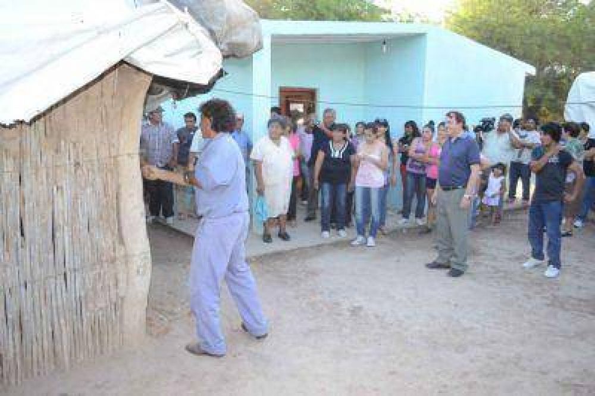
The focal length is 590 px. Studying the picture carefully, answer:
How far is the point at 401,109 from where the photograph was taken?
35.7ft

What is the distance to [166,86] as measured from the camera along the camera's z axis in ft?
16.7

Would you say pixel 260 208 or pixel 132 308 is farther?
pixel 260 208

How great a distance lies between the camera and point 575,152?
937 centimetres

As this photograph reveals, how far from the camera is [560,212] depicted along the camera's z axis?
6.62m

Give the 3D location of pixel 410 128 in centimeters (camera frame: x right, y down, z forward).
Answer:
(184, -112, 958)

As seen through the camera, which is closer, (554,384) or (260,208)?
(554,384)

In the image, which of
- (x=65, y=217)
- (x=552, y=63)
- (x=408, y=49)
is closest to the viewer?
(x=65, y=217)

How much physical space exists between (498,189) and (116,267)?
22.5 ft

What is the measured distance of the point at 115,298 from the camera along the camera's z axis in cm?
436

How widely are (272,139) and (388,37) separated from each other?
167 inches

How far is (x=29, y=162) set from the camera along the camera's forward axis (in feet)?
12.3

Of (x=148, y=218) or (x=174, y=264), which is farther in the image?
(x=148, y=218)

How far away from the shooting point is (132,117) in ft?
13.9

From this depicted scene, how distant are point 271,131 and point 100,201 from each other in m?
3.60

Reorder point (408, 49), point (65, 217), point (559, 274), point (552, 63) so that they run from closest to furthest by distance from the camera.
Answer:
point (65, 217) < point (559, 274) < point (408, 49) < point (552, 63)

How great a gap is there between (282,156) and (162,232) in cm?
231

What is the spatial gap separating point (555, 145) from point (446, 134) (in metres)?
2.03

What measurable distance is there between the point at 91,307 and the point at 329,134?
503cm

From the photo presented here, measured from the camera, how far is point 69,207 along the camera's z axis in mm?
4012

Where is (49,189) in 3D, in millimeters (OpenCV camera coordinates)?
(-1631, -59, 3879)

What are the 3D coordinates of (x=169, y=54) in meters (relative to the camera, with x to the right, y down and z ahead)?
(-0.79, -0.89, 3.67)

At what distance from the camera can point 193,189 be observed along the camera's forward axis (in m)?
9.18
